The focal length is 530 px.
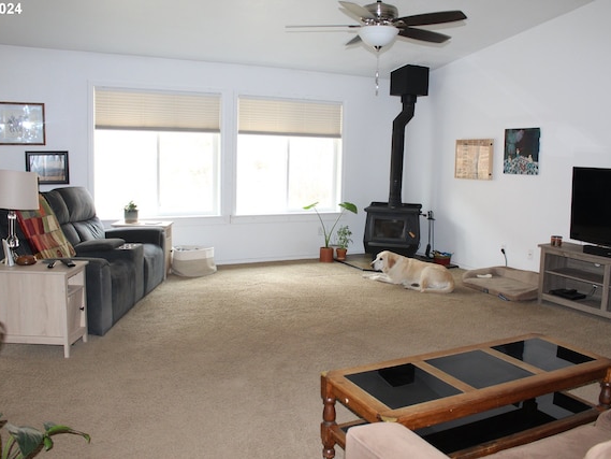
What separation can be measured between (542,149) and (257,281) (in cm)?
335

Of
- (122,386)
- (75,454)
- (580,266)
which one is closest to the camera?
(75,454)

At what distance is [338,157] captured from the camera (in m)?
7.44

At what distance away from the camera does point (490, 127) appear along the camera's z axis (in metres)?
6.22

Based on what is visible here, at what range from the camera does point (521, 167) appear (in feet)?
19.1

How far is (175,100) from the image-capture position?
6.40 m

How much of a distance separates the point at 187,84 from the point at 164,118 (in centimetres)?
49

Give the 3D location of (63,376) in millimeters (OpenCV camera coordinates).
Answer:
(-1486, 905, 3319)

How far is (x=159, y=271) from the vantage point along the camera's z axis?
18.0ft

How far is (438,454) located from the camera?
1.43m

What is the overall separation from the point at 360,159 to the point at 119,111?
3.19 metres

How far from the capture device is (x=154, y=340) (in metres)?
3.98

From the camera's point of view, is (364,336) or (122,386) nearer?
(122,386)

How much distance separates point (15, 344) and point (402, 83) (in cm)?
531

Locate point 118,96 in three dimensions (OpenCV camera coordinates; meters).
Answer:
(-2.14, -1.53, 6.18)

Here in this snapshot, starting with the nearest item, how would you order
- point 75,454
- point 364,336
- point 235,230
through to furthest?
1. point 75,454
2. point 364,336
3. point 235,230

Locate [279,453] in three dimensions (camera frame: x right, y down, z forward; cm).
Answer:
(-12, 105, 253)

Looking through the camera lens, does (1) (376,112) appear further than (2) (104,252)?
Yes

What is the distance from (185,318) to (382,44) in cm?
268

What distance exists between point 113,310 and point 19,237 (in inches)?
33.9

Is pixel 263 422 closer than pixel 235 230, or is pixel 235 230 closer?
pixel 263 422

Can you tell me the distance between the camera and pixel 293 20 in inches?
209

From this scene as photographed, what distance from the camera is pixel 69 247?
4.48 metres
